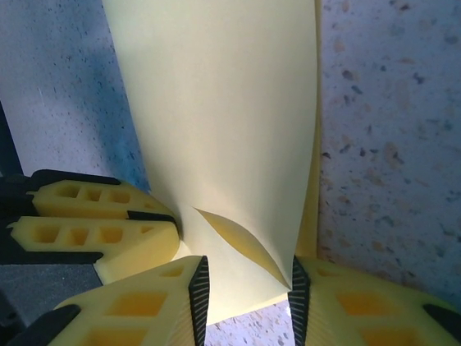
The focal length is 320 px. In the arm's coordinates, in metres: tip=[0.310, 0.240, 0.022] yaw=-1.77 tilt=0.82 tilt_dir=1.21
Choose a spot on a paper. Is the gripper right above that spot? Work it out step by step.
Paper: pixel (212, 29)
Spot straight below the gripper: (280, 250)
Error right in the image ≈ -0.029 m
Error up in the image ≈ 0.067 m
Image right, in the arm's axes = (cos(yaw), sin(yaw)) = (cos(-1.77), sin(-1.77)) = (-0.198, -0.980)
Image up, in the arm's axes = (-sin(yaw), cos(yaw)) = (0.980, -0.198)
Move = error right × image right + error up × image up = -0.029 × (-0.198, -0.980) + 0.067 × (0.980, -0.198) = (0.071, 0.015) m
Target = tip + move = (0.310, 0.240) + (0.071, 0.015) = (0.381, 0.255) m
Length of the move = √(0.071² + 0.015²) = 0.073 m
Lined up (within 0.02 m)? 0.073 ≥ 0.02, so no
